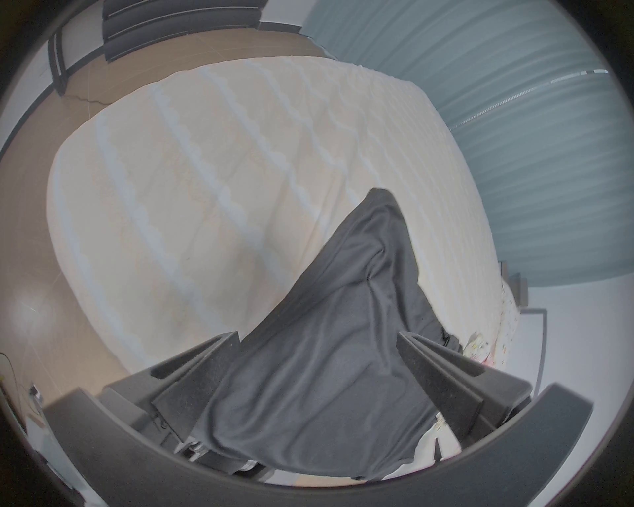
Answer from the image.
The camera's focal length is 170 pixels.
**Does the spot at pixel (243, 245) fall at a range of less than 6 cm from the camera? Return JSON.**
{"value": false}

**From where this photo was taken, how far away is the spot at pixel (411, 293)? Use centimetres. Roughly is fine. Return JSON.**
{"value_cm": 24}

**the depth at the spot at pixel (203, 316)? Use centimetres. Roughly is fine. Return JSON.**
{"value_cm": 13}

**Give me the depth of the spot at pixel (234, 323). Use centimetres. Roughly is fine. Return JSON.**
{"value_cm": 14}

**The spot at pixel (297, 283) or the spot at pixel (370, 187): which one is farther away from the camera? Return JSON.**
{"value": "spot at pixel (370, 187)"}

**Please tell me the depth of the spot at pixel (357, 118) as seen from the camera. Use centimetres. Roughly is fine. Return JSON.**
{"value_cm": 26}

**How far is the spot at pixel (234, 323) to the spot at pixel (297, 283)? Use centimetres. Roughly is fine. Return JSON.**
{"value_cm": 7}

